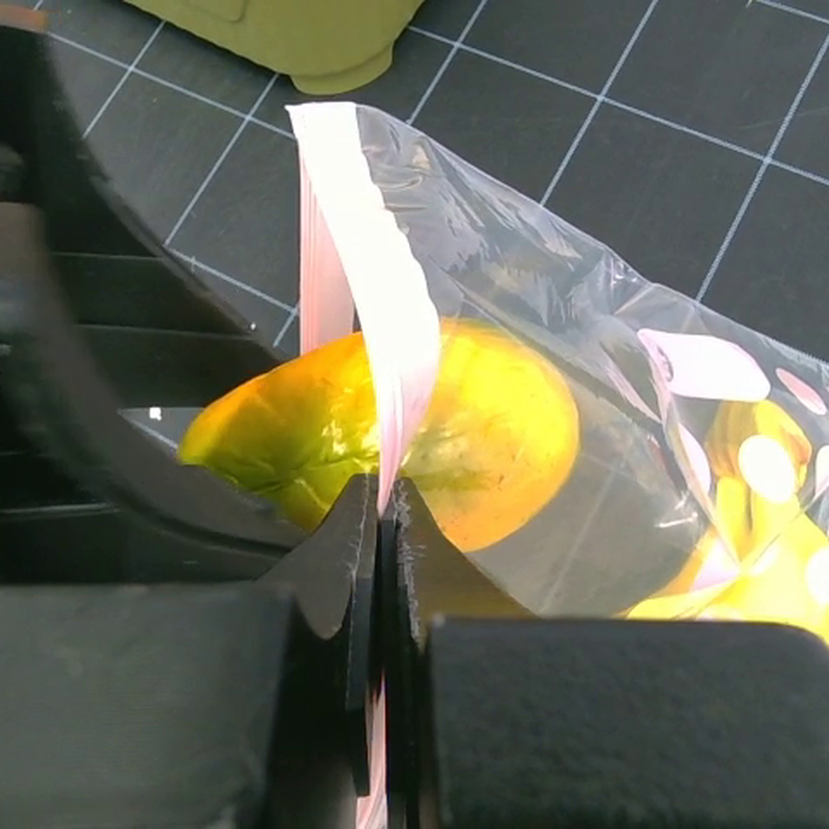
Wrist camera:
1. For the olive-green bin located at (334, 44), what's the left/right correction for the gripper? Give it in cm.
left: 3.4 centimetres
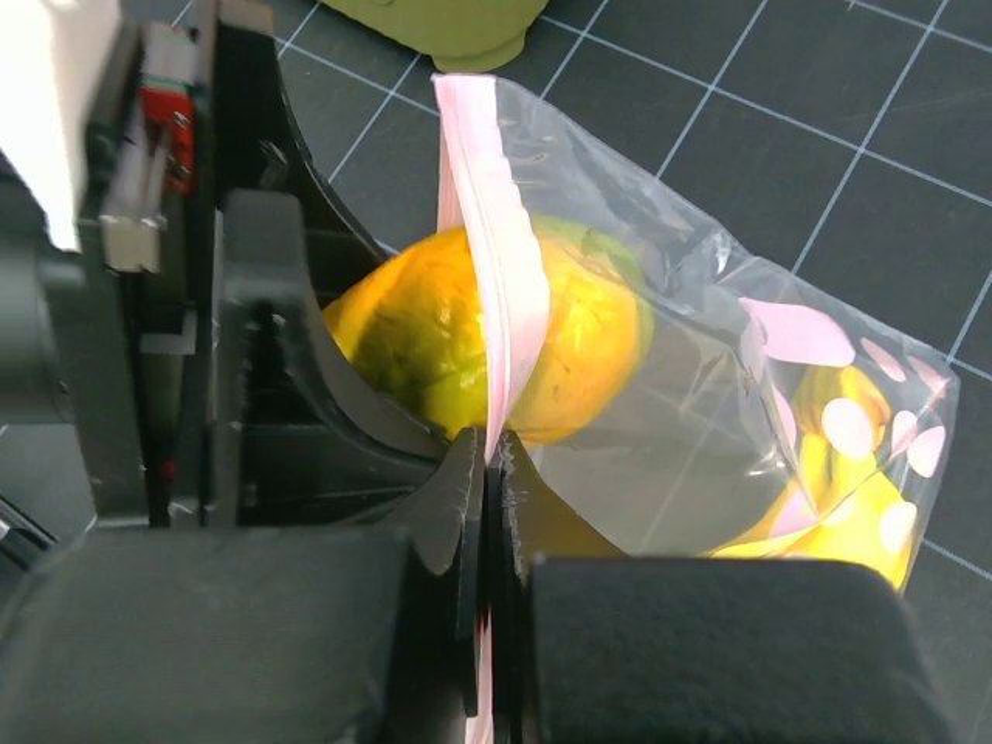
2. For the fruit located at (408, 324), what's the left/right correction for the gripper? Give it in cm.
left: 1.9 centimetres
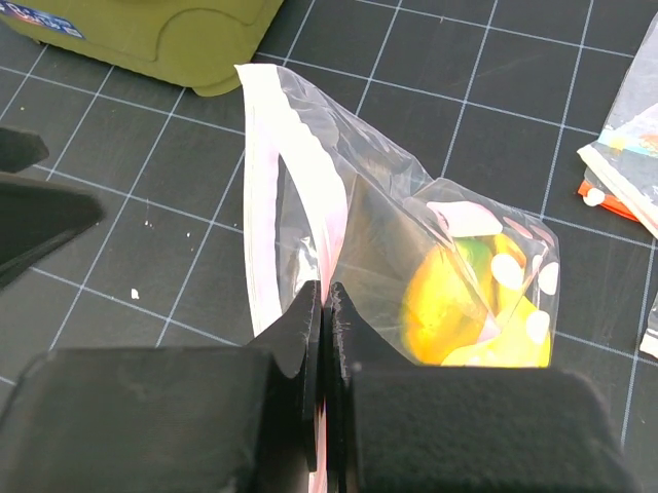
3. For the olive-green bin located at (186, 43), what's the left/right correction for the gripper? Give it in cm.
left: 13.4 centimetres
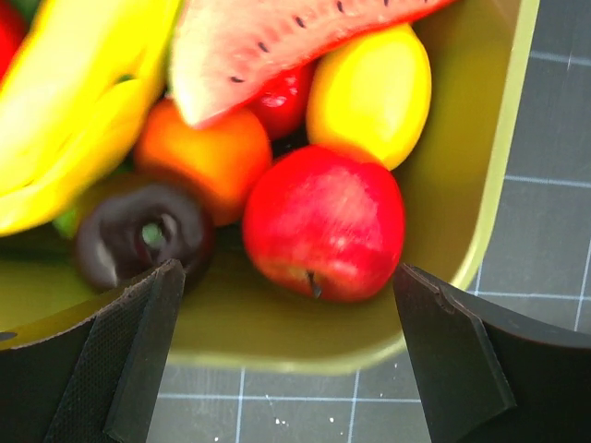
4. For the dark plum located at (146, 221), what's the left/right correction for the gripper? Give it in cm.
left: 5.8 centimetres
